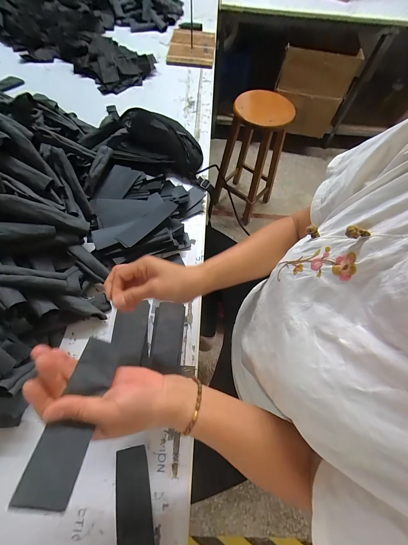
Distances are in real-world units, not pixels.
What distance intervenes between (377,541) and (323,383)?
11.3 centimetres

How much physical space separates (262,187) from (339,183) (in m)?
1.388

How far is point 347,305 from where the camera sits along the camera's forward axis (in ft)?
0.747

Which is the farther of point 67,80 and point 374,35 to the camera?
point 374,35

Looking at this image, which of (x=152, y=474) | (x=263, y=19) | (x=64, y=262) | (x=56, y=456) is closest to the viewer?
(x=56, y=456)

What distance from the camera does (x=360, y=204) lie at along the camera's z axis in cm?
24.4

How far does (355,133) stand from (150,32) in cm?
159.3

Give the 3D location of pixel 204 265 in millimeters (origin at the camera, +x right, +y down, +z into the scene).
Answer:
(0, -10, 362)

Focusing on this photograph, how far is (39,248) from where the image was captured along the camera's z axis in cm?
47.3

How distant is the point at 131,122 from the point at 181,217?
0.323 meters

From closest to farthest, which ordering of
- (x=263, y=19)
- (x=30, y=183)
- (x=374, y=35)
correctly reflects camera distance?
(x=30, y=183)
(x=263, y=19)
(x=374, y=35)

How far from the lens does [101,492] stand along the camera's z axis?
0.369 metres

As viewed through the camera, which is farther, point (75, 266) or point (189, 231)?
point (189, 231)

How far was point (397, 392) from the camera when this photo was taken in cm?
17.3

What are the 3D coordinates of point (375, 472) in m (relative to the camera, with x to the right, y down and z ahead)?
(0.132, 0.153, 0.185)

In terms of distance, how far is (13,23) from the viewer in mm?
863

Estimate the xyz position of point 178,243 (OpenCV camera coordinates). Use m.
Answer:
(-0.058, -0.066, 0.552)

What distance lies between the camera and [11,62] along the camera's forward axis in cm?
83.0

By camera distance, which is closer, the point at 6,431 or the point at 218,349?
the point at 6,431

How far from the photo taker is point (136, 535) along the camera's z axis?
0.347 m

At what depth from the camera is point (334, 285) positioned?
23.8cm

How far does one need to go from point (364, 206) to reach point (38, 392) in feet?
1.196

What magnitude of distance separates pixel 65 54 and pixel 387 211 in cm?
120.6
